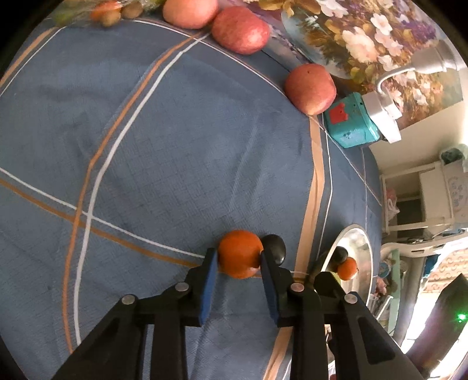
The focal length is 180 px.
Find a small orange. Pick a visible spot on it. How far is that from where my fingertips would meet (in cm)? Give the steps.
Where the fingertips would meet: at (236, 252), depth: about 13.1 cm
Small orange: at (239, 248), depth: about 11.7 cm
Forward = object depth - fingertip depth = 11.7 - 13.1 = -1.4 cm
Right of the fingertips: about 0.2 cm
Down from the fingertips: about -0.6 cm
Distance = sqrt(forward^2 + right^2 + down^2) = sqrt((-1.4)^2 + 0.2^2 + (-0.6)^2) = 1.5 cm
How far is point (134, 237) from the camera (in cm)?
10.3
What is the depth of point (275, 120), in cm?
18.2
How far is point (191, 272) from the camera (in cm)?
9.4
